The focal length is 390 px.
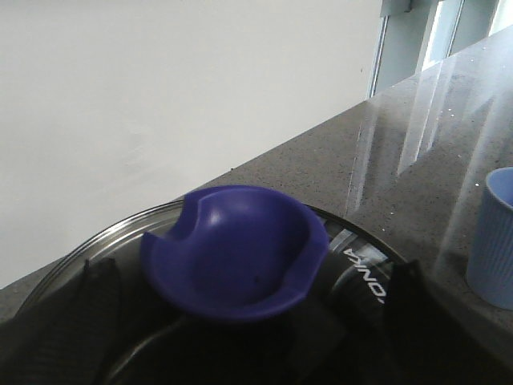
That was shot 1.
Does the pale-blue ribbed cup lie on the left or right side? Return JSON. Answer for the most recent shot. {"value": "right"}
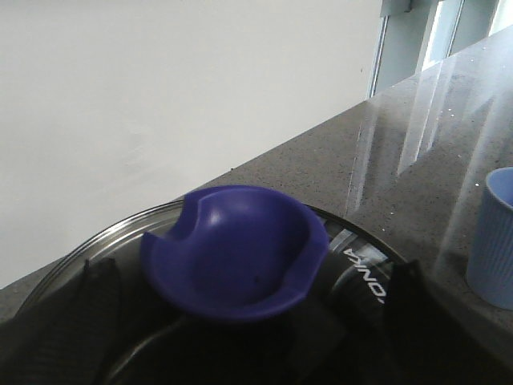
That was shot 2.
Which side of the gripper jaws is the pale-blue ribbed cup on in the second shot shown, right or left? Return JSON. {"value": "right"}
